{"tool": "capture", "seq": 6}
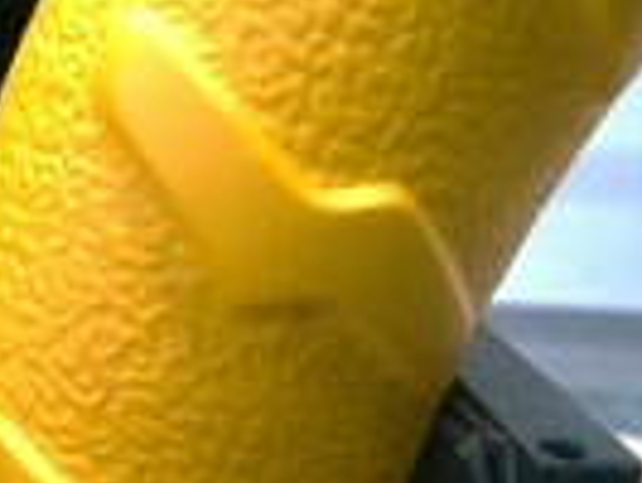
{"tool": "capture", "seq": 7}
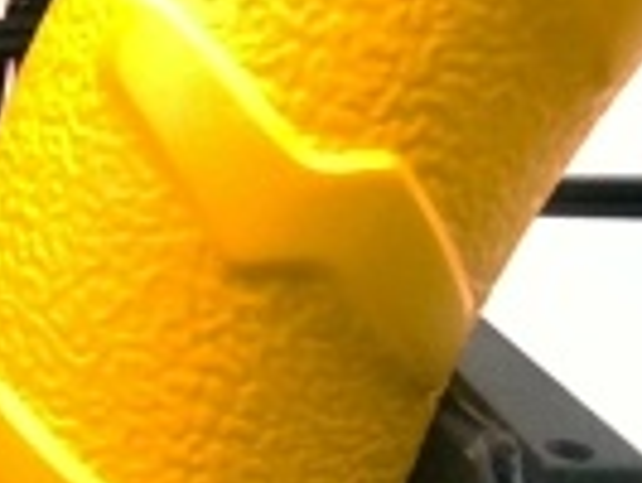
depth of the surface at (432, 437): 0.085 meters
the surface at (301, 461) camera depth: 0.072 meters
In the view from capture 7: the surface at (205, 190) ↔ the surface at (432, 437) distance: 0.030 meters
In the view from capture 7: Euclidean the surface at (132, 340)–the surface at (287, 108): 0.018 meters
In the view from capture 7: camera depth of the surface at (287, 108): 0.066 meters
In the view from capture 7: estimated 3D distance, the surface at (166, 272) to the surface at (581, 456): 0.032 meters
